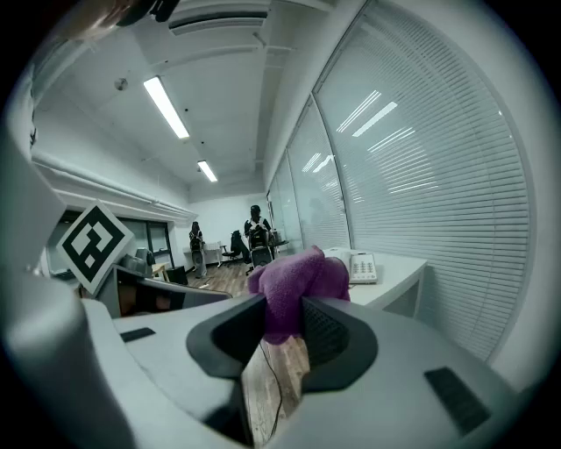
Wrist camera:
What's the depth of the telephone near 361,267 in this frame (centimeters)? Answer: 51.0 centimeters
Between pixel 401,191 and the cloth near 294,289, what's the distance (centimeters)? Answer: 82.3 centimeters
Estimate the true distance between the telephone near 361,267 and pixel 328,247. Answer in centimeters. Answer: 89.3 centimeters
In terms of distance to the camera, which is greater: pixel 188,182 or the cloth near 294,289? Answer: pixel 188,182
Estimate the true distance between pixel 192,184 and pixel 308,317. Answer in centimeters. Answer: 585.9 centimeters
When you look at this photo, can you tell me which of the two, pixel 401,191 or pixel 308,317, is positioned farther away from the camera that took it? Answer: pixel 401,191
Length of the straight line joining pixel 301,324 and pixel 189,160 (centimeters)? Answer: 444.3 centimeters
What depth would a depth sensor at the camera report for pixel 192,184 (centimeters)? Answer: 444.6 centimeters
